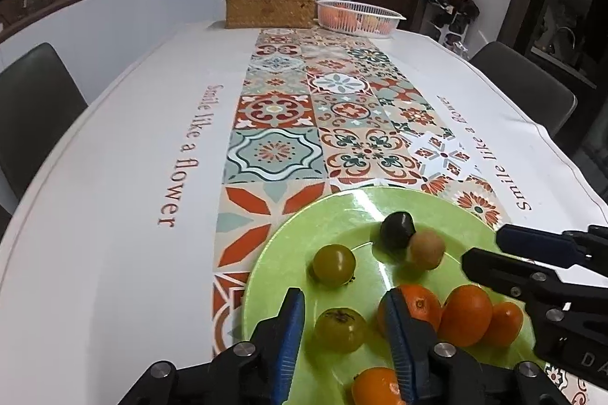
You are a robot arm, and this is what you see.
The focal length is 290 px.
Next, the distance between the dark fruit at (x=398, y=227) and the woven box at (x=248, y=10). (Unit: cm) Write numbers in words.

seventy-six centimetres

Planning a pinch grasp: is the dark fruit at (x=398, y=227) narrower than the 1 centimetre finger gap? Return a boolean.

false

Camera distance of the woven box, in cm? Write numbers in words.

fifty-nine centimetres

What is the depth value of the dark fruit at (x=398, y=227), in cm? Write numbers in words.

twenty-one centimetres

